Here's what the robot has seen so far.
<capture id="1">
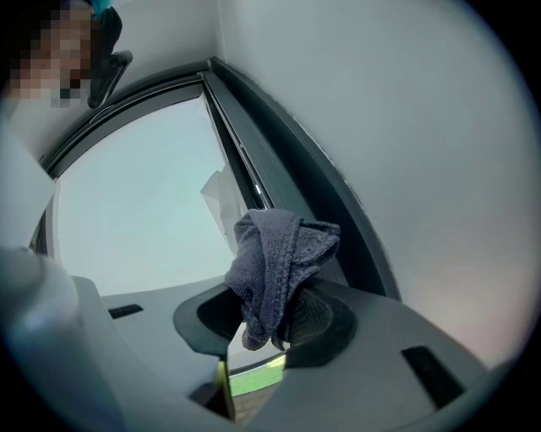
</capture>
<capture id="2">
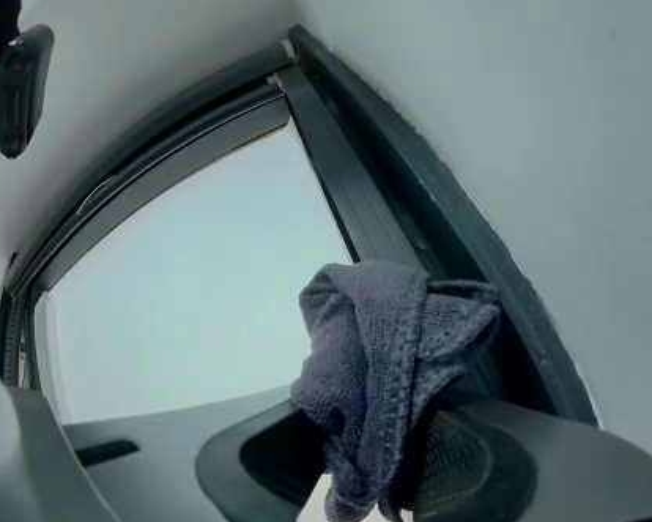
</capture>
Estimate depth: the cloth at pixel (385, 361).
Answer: about 76 millimetres
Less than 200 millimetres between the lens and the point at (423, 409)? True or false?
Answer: true
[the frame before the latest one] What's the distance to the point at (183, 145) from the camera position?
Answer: about 286 millimetres
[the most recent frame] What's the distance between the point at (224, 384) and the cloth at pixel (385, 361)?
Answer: about 289 millimetres
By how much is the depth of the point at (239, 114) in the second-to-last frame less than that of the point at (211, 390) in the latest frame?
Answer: 128 millimetres
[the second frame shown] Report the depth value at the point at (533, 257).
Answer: about 73 millimetres
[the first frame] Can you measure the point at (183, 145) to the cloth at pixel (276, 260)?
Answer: about 386 millimetres
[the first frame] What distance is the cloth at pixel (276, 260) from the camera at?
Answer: about 74 millimetres
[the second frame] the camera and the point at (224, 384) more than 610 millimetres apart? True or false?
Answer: false
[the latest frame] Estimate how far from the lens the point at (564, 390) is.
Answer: about 57 millimetres
